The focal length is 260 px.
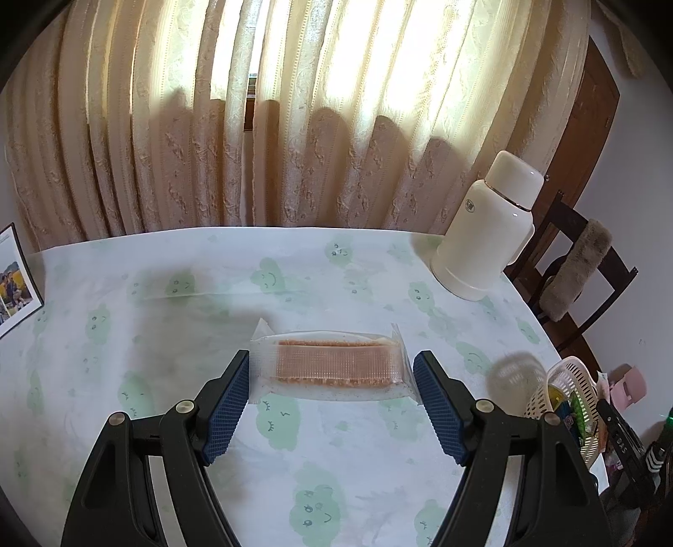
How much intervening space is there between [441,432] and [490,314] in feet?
1.291

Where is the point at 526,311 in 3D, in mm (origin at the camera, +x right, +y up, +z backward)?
(396, -54, -427)

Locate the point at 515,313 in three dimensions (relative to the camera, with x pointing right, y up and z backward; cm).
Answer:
(34.7, -5.5, -41.1)

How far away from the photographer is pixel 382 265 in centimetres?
41.2

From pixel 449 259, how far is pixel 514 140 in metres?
0.963

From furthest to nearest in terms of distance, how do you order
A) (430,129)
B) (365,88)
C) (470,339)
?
1. (430,129)
2. (365,88)
3. (470,339)

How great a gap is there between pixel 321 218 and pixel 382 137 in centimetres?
37.5

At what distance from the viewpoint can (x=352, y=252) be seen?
1.367ft

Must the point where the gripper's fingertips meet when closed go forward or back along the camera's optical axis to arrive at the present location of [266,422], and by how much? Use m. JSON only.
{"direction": "forward", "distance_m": 0.087}

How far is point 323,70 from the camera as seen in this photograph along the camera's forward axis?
0.556 metres

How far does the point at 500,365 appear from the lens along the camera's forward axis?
12.59 inches

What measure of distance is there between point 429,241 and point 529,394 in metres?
0.337

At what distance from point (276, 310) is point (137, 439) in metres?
0.259

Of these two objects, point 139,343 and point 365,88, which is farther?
point 365,88

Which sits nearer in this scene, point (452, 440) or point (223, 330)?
point (452, 440)

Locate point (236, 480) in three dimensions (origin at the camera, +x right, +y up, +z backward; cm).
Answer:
(-8.9, -17.4, -17.0)

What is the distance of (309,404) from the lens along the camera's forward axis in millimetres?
240

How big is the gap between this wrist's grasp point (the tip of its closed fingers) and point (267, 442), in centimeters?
14.8

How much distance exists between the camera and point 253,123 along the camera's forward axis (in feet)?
2.024

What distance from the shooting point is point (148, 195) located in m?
0.608

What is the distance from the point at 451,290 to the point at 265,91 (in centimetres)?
69.3

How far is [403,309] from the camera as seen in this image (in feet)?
1.175

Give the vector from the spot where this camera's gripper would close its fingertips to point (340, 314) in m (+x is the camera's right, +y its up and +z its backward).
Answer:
(0.007, -0.002, -0.198)

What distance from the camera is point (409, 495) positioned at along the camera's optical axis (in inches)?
7.28

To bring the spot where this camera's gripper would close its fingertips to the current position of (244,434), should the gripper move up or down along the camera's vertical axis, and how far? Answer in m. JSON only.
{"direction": "down", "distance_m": 0.106}

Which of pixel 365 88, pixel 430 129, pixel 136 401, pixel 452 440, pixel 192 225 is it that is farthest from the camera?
pixel 192 225
